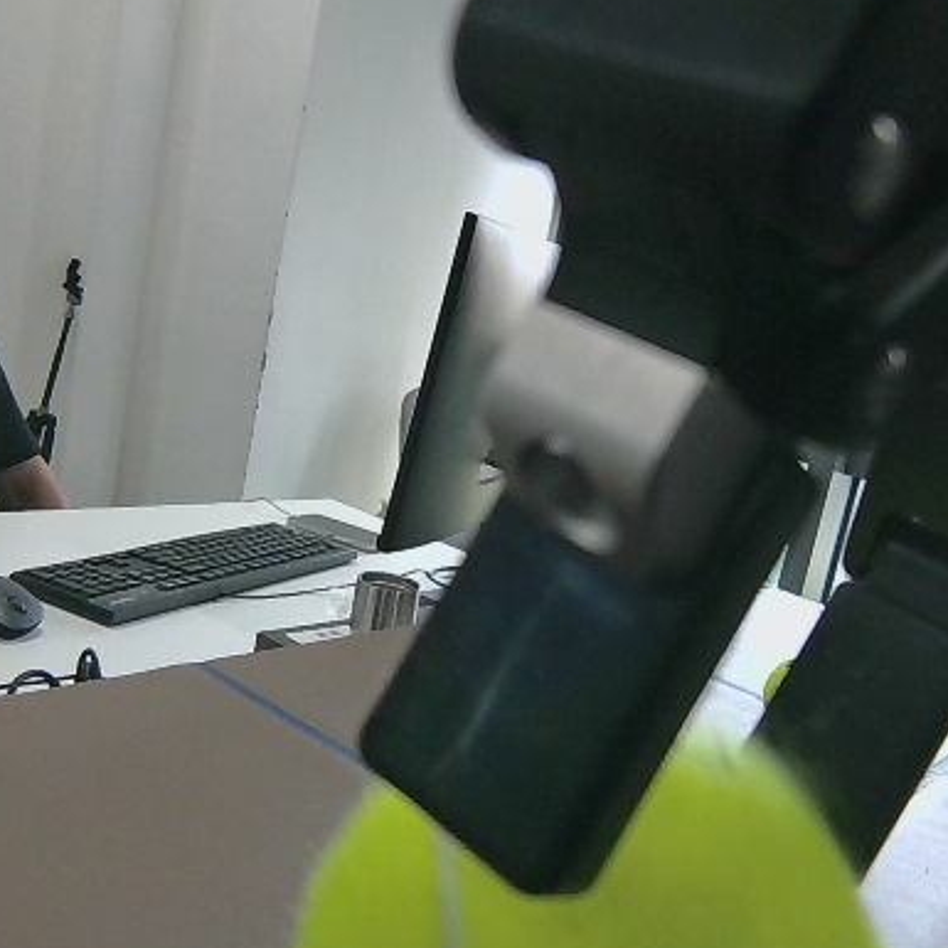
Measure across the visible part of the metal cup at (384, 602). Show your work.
Real span ≈ 5.6 cm
Edges: (353, 602), (417, 602)
Span in pixels = 417 - 353 = 64 px
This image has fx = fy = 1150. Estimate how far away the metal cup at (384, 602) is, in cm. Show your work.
Distance = focal length × real span / span in pixels = 1150 × 5.6 / 64 = 100.6 cm
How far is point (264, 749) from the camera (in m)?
0.687
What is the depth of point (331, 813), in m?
0.625
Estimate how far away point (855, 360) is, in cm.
8.1
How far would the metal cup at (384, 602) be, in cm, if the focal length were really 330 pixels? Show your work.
Distance = focal length × real span / span in pixels = 330 × 5.6 / 64 = 28.9 cm
